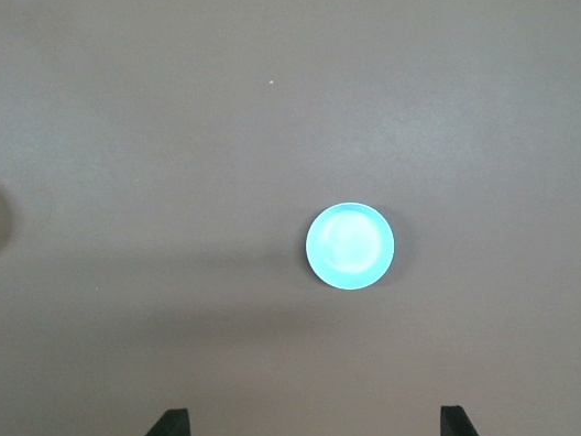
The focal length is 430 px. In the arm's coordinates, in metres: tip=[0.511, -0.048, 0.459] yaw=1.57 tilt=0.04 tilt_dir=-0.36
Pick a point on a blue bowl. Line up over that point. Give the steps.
Blue bowl: pixel (349, 236)
Spot straight below the gripper: (337, 252)
Offset right in the image ≈ 0.017 m
Offset up in the image ≈ 0.023 m
Image right, in the arm's axes = (cos(yaw), sin(yaw)) = (cos(1.57), sin(1.57)) = (0.001, 1.000)
Image up, in the arm's axes = (-sin(yaw), cos(yaw)) = (-1.000, 0.001)
Move = offset right * image right + offset up * image up = 0.017 * (0.001, 1.000) + 0.023 * (-1.000, 0.001) = (-0.023, 0.017) m
New position = tip + move = (0.511, -0.048) + (-0.023, 0.017) = (0.488, -0.031) m
Length of the move = sqrt((-0.023)^2 + 0.017^2) = 0.029 m
Lined up already (within 0.02 m)? 0.029 >= 0.02, so no
